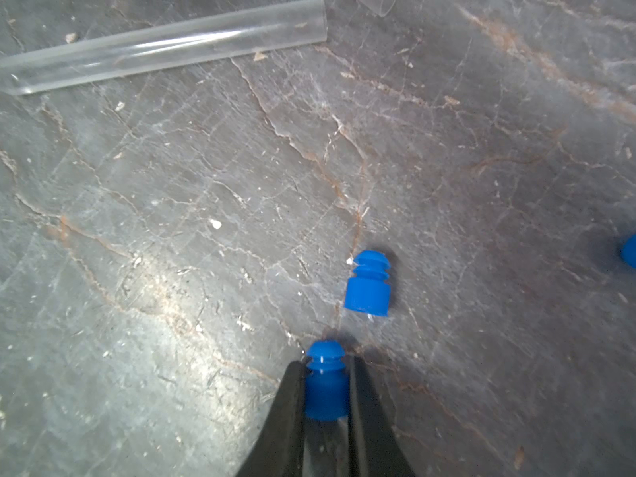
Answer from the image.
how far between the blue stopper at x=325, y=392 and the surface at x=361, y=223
5.9 centimetres.

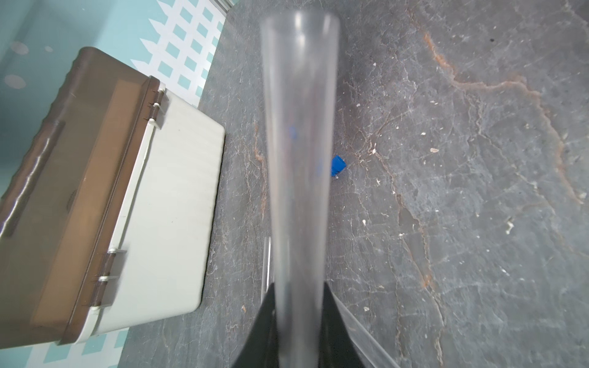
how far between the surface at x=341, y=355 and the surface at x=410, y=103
22.3 centimetres.

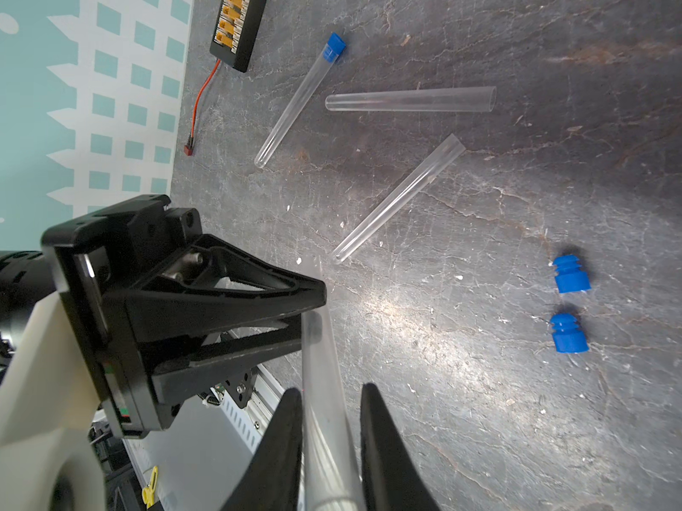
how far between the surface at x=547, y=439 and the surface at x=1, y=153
71.1 centimetres.

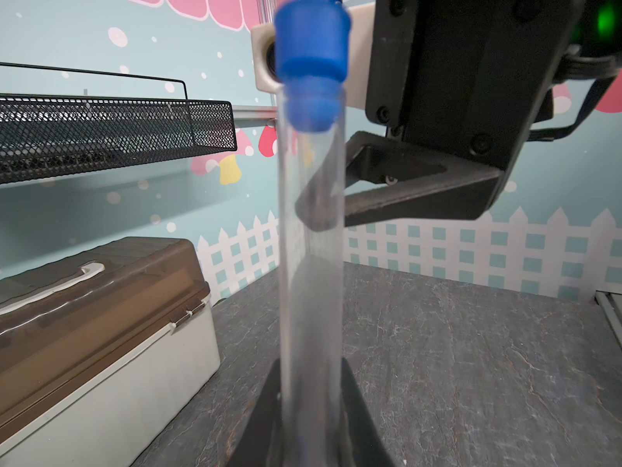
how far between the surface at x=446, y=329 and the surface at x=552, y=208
31.6 centimetres.

